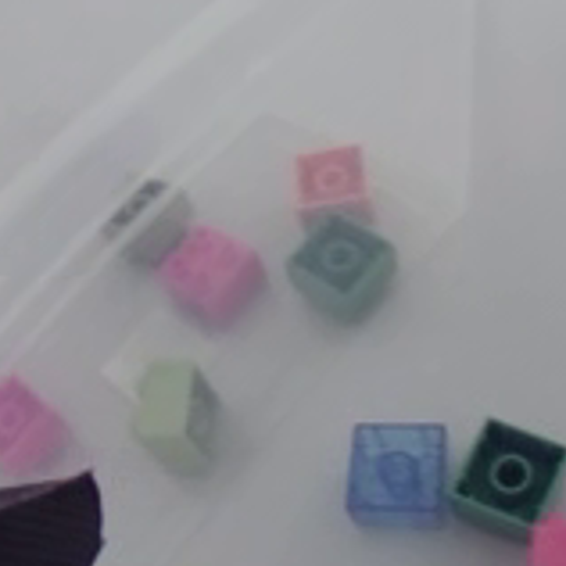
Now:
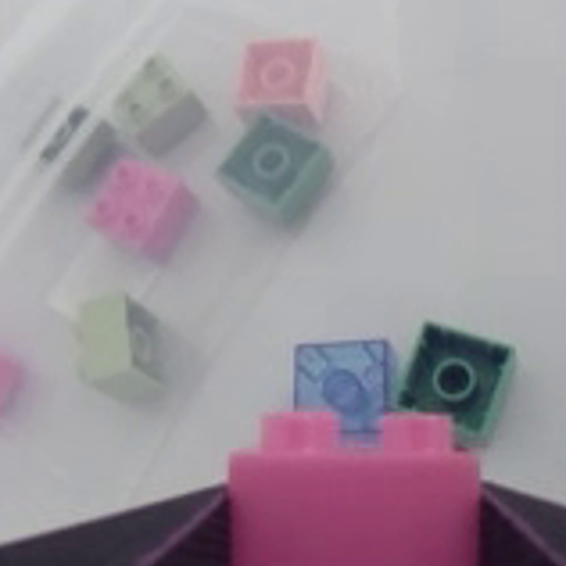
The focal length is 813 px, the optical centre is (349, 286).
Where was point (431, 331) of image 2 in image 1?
[493, 427]
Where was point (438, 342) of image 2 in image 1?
[498, 437]
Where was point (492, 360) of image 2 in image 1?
[549, 458]
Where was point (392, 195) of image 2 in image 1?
[450, 305]
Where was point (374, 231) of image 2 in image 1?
[431, 336]
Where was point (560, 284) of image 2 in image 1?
out of view
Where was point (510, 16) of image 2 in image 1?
out of view
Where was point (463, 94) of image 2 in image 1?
[522, 221]
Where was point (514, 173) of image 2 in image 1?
out of view
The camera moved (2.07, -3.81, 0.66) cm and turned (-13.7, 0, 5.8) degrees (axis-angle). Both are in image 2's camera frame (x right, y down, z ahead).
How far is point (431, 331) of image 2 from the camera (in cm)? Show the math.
Match in image 1: (493, 427)
Lens distortion: small
Without the rotation = (493, 427) rotated by (13.7, 0, -5.8) degrees = (495, 216)
Shift in y = 216 - 331 = -115 px
Pixels from centre = 216 - 286 = -70 px
Depth = (focal length · move down - pixels from centre · move ahead) / shift = (813 · (-3.81) - (-70) · 0.66) / (-115) = (-3097.53 - (-46.2)) / (-115) = -3051.33 / (-115) = 26.5 cm
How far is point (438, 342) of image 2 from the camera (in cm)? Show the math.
Match in image 1: (498, 437)
Lens distortion: small
Without the rotation = (498, 437) rotated by (13.7, 0, -5.8) degrees = (501, 226)
Shift in y = 226 - 342 = -116 px
Pixels from centre = 226 - 286 = -60 px
Depth = (focal length · move down - pixels from centre · move ahead) / shift = (813 · (-3.81) - (-60) · 0.66) / (-116) = (-3097.53 - (-39.6)) / (-116) = -3057.93 / (-116) = 26.4 cm
